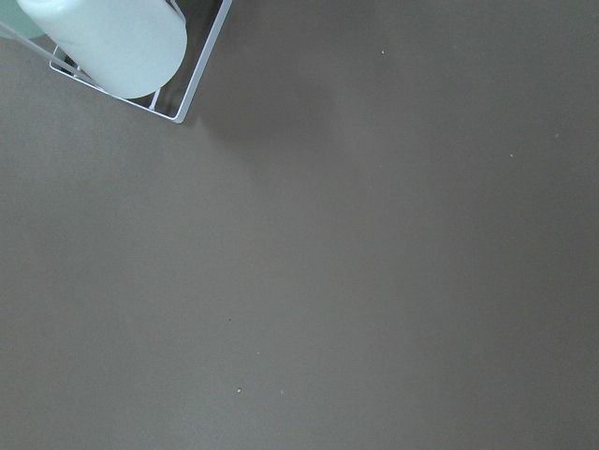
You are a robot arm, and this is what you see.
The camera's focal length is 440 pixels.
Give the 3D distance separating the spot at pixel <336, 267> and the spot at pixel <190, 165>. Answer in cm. 15.8 centimetres.
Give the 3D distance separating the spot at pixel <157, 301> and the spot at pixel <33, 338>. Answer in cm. 12.7 centimetres.
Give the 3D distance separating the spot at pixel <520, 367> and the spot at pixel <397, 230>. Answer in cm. 15.1 centimetres.
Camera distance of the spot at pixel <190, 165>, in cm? 38.8 centimetres.
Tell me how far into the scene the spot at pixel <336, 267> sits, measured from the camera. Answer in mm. 375 millimetres.
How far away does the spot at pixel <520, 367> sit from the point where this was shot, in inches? 14.2 inches.
